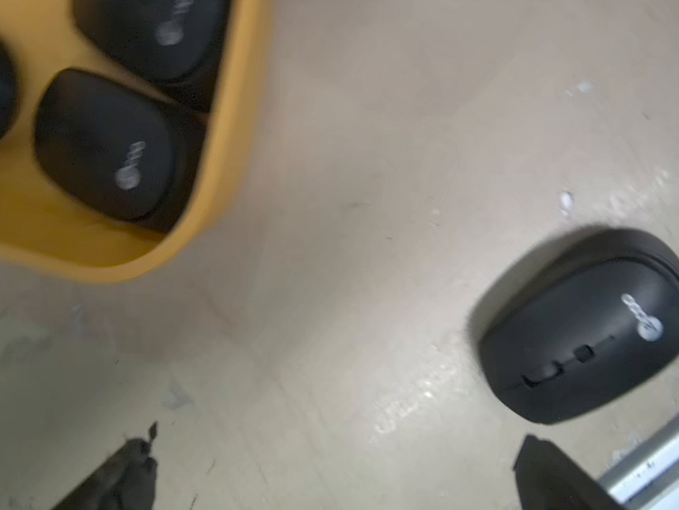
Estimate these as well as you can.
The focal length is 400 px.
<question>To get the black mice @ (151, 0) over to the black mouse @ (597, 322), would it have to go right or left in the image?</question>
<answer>Right.</answer>
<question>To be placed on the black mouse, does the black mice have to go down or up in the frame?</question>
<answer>Down.</answer>
